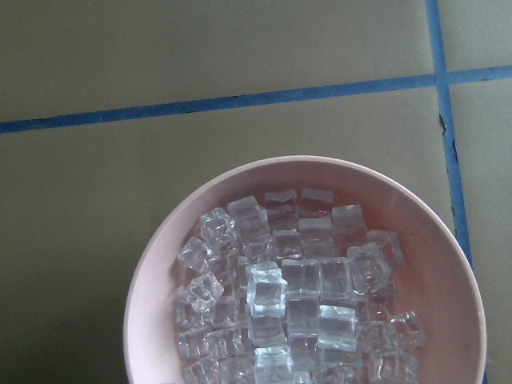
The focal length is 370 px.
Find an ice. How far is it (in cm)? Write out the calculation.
Position in the image: (338, 327)
Edge pixels: (337, 348), (339, 306)
Apparent size = √((339 - 337)² + (348 - 306)²) = 42 px
Actual size ≈ 2.8 cm
Depth = focal length · actual size / apparent size = 370 · 2.8 / 42 = 24.7 cm
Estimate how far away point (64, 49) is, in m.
0.32
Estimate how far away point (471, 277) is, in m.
0.20
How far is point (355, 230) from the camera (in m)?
0.26
